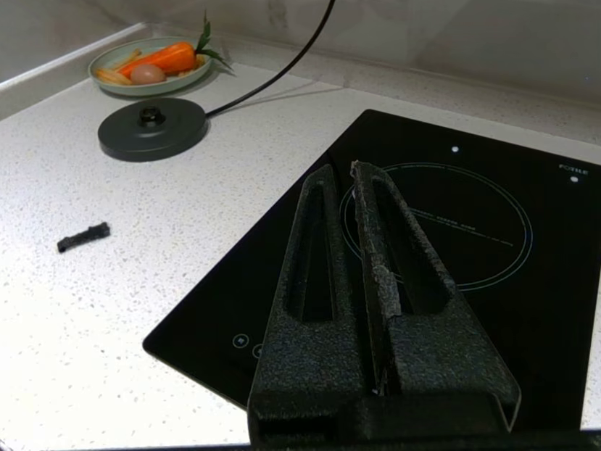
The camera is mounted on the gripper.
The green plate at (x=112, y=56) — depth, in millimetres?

Depth: 784 millimetres.

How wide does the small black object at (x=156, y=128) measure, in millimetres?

roughly 136 millimetres

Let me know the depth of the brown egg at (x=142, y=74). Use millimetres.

Close to 698 millimetres.

